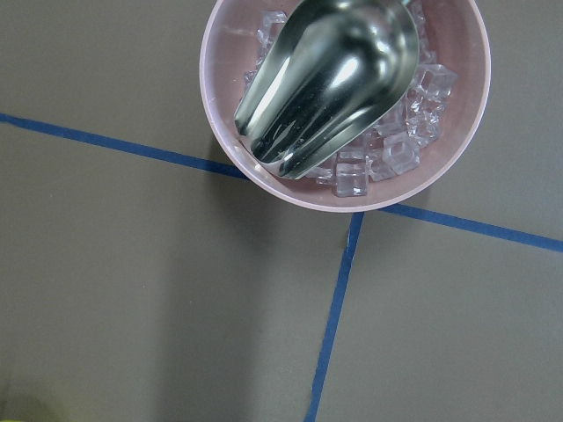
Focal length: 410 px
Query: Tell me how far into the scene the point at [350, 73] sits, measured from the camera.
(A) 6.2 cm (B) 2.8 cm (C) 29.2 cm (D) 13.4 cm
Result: C
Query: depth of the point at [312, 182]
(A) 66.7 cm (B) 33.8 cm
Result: B
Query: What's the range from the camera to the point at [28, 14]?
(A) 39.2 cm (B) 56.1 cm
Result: A
